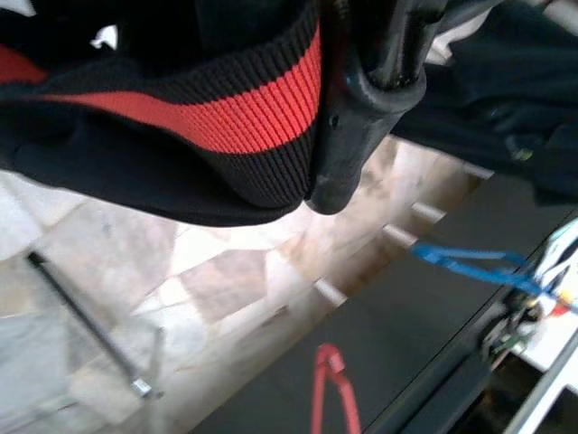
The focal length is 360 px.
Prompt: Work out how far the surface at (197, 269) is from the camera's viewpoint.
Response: 1009 millimetres

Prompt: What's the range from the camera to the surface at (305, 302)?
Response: 1360 millimetres

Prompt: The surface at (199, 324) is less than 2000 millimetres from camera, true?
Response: Yep

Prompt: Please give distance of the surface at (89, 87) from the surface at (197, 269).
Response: 976 millimetres

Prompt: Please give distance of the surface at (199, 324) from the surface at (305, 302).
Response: 432 millimetres

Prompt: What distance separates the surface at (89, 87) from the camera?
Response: 71 millimetres

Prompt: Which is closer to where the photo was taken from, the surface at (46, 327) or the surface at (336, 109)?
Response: The surface at (336, 109)

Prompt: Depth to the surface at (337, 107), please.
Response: 63 millimetres

